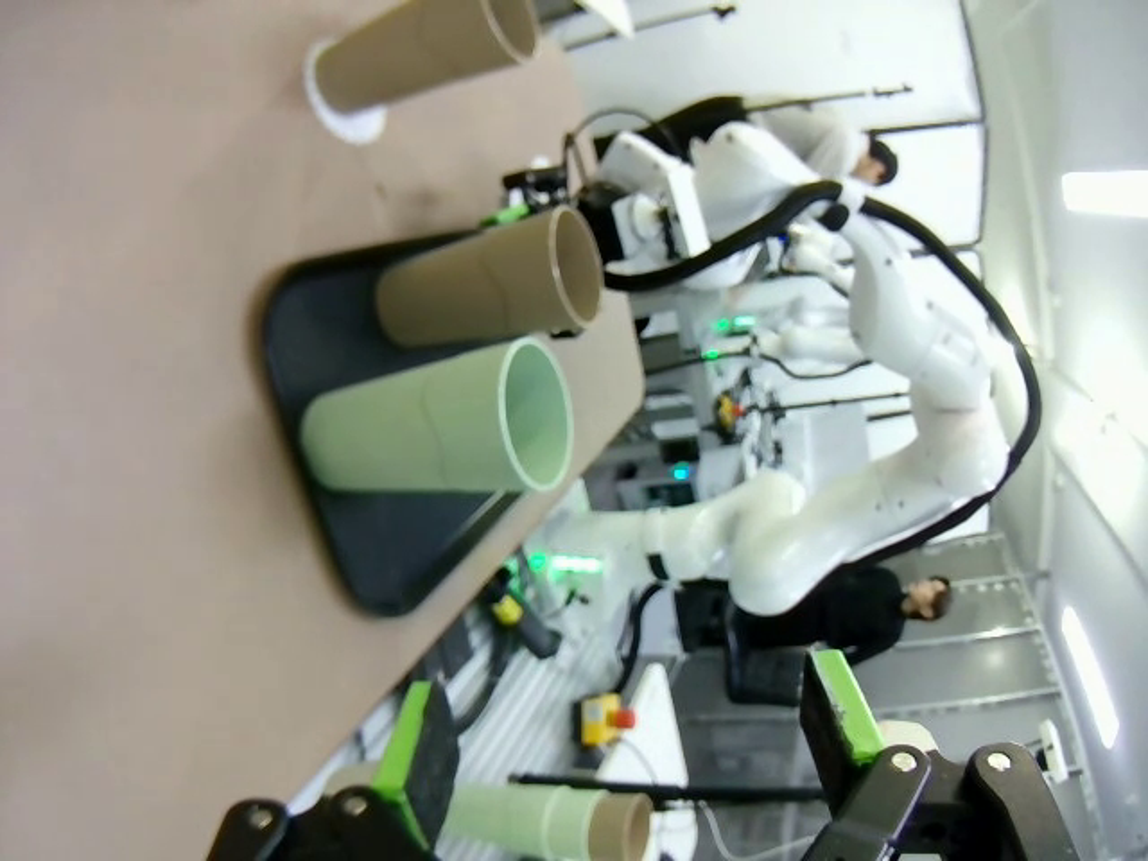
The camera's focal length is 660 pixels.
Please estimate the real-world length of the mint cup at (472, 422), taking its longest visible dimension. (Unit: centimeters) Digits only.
17.2
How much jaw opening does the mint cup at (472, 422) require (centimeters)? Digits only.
7.3
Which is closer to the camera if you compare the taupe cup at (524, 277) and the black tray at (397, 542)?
taupe cup
